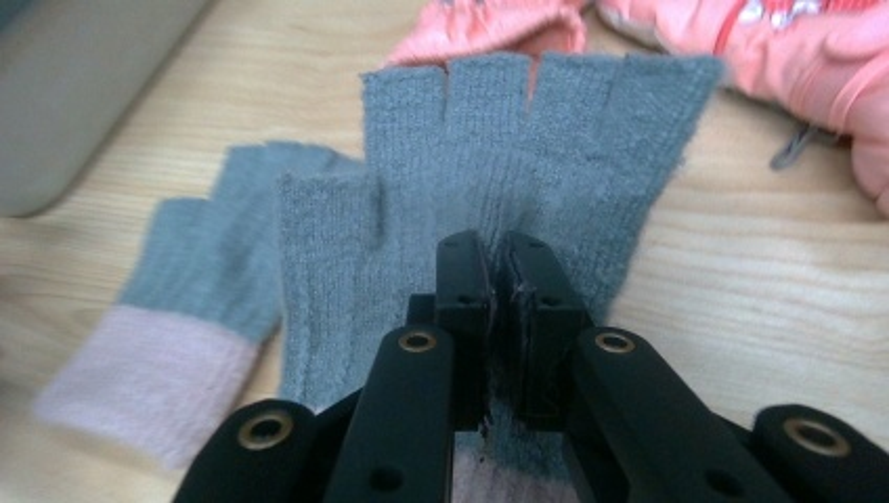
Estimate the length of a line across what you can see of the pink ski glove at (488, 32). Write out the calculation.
True size ≈ 8.0 cm
Edges: (412, 32), (586, 32)
Size in the image = 586 − 412 = 174 px
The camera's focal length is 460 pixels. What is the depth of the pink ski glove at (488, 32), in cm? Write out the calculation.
Distance = focal length × true size / size in the image = 460 × 8.0 / 174 = 21.1 cm
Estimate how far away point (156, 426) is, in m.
0.170
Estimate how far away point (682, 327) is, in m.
0.166
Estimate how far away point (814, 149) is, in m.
0.188
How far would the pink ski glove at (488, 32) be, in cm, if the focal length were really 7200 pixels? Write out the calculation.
Distance = focal length × true size / size in the image = 7200 × 8.0 / 174 = 331.0 cm
